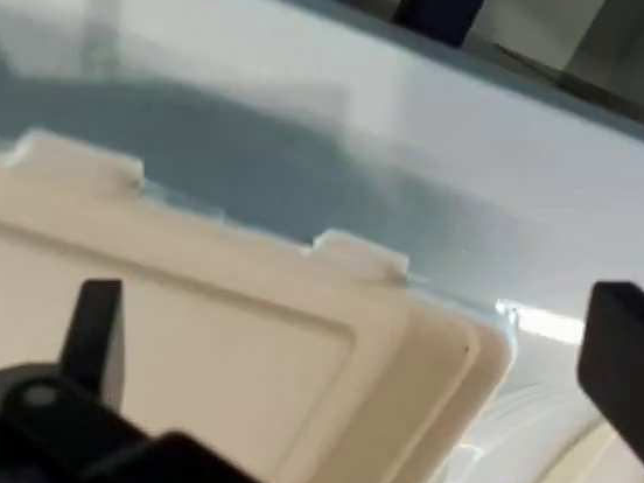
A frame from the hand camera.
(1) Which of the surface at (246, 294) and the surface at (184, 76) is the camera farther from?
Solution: the surface at (246, 294)
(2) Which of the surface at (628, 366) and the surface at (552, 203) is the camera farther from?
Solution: the surface at (552, 203)
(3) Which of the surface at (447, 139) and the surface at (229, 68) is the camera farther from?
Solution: the surface at (447, 139)
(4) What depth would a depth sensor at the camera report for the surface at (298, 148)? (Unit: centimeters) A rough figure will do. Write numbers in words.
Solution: twenty-six centimetres
